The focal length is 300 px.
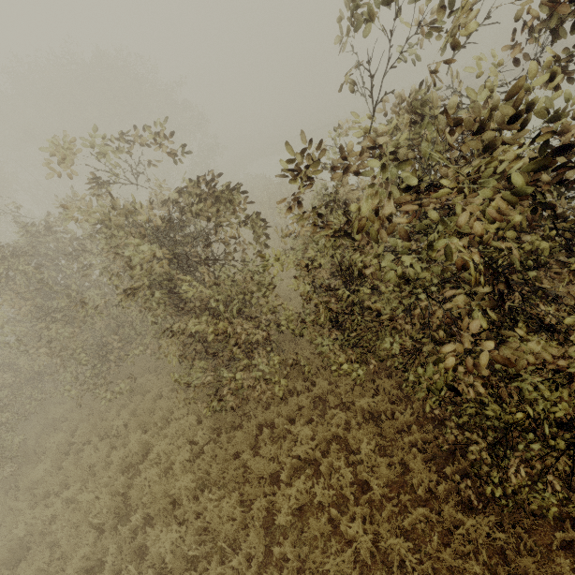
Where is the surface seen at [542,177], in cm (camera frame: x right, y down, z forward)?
(265, -114, 309)

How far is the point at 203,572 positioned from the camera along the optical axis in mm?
5843

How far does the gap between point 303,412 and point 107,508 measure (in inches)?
221

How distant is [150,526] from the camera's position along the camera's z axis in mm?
7073

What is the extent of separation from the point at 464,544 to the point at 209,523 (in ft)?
15.8

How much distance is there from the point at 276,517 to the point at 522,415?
16.1ft

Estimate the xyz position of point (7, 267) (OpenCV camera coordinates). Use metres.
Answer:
(-6.83, -0.49, 7.37)

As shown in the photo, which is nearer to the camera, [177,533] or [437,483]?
[437,483]

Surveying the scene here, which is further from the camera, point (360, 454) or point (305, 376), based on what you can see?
point (305, 376)

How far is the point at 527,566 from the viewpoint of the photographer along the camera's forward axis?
13.7ft

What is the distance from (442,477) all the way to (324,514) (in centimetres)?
241

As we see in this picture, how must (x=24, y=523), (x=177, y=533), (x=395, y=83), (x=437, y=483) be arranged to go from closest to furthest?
(x=437, y=483), (x=177, y=533), (x=24, y=523), (x=395, y=83)

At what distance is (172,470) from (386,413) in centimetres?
574

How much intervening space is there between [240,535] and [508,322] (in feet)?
21.1

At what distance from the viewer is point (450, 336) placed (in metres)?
3.97

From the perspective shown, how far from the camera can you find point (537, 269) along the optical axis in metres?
3.79

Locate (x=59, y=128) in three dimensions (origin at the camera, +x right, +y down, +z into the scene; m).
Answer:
(-17.97, -12.53, 23.80)

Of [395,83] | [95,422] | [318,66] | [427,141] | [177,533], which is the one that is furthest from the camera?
[318,66]

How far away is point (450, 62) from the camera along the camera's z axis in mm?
2126

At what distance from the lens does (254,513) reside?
21.0 ft

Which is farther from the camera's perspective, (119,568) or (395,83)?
(395,83)

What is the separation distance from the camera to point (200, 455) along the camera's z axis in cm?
810
